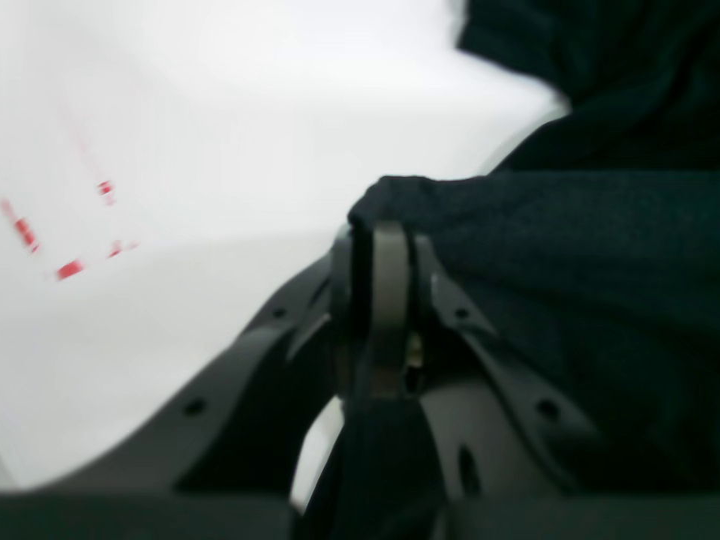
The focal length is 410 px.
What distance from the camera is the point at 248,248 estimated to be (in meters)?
0.249

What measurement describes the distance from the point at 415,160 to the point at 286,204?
3.06 inches

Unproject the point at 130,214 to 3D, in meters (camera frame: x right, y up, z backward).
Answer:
(-0.146, 0.035, -0.266)

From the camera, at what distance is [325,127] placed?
0.219 metres

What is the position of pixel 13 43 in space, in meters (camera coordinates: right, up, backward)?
(-0.216, 0.141, -0.260)

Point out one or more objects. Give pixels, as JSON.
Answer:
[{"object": "black cloth", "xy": [638, 262]}]

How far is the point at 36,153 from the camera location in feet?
0.903

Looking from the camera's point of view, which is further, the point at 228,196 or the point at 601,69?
the point at 228,196

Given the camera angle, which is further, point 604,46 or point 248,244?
point 248,244

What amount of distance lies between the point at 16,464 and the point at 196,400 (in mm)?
423

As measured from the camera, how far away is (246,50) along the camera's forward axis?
221 millimetres

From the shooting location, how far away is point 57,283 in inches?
11.71

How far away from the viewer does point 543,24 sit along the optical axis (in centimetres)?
17.8

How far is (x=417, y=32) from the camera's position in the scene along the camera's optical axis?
196 mm

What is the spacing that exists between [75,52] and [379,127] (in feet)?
0.632

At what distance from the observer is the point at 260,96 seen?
225 mm

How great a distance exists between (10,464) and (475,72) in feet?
1.552
